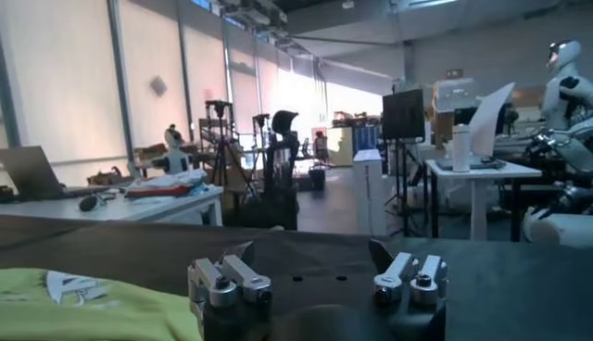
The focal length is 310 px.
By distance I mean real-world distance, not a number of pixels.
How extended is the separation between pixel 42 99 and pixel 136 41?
5.460ft

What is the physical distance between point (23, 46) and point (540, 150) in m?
4.825

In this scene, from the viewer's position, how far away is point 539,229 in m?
2.260

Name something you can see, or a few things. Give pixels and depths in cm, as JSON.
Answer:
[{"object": "shirt", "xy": [93, 310], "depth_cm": 39.6}]

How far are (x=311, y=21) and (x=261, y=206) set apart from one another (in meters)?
5.776

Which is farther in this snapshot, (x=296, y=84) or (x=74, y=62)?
(x=296, y=84)

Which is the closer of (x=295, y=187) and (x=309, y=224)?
(x=295, y=187)

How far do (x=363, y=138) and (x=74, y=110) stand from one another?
5.163 meters

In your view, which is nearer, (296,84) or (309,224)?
(309,224)

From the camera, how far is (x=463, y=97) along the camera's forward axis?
639.1 centimetres

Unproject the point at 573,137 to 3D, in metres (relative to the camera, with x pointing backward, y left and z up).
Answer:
(-2.062, -1.878, 0.254)

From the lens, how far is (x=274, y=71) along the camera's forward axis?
687.3 cm

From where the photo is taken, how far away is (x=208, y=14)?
19.258 ft

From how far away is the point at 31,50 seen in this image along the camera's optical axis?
10.383 feet

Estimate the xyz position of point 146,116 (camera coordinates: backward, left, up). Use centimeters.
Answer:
(-450.4, 224.2, 87.0)

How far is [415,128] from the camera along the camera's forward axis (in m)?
2.061

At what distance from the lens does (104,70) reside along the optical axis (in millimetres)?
3927

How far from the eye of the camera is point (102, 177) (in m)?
3.485
